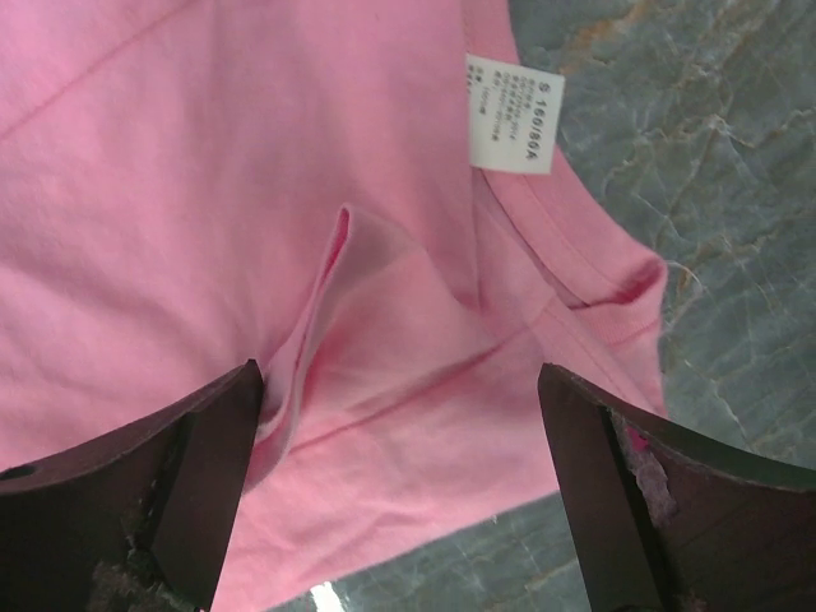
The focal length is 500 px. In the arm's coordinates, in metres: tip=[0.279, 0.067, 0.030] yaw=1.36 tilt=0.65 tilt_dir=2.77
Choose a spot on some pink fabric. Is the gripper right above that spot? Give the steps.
Pink fabric: pixel (239, 181)
Spot straight below the gripper: (397, 371)
Error right in the picture ≈ -0.044 m
Error up in the picture ≈ 0.057 m
Picture right, in the arm's axes = (cos(yaw), sin(yaw)) = (cos(1.36), sin(1.36)) = (0.209, 0.978)
Picture up, in the arm's axes = (-sin(yaw), cos(yaw)) = (-0.978, 0.209)
Move = error right × picture right + error up × picture up = -0.044 × (0.209, 0.978) + 0.057 × (-0.978, 0.209) = (-0.065, -0.031) m
Goal = tip + move = (0.279, 0.067) + (-0.065, -0.031) = (0.214, 0.036) m
Distance to move = √((-0.065)² + (-0.031)²) = 0.072 m
Lined up (within 0.02 m)? 0.072 ≥ 0.02, so no
